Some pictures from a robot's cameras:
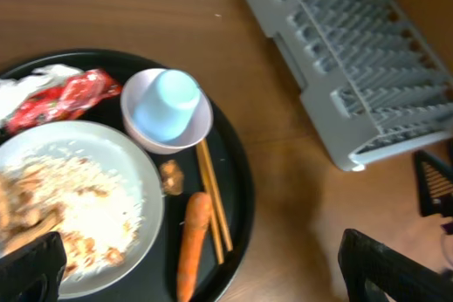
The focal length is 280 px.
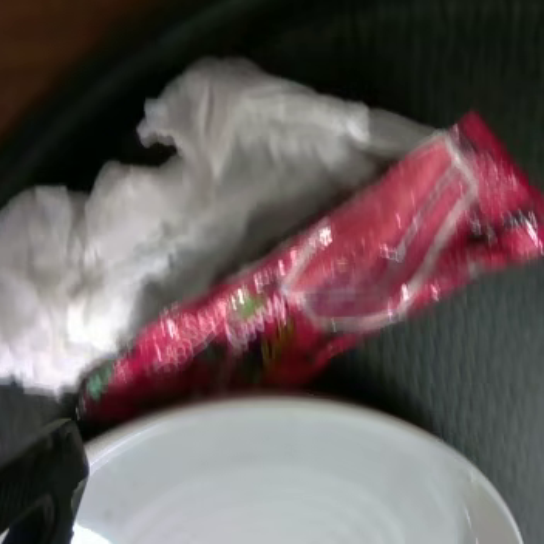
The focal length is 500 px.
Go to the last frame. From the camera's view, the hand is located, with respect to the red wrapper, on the left.
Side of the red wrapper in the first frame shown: left.
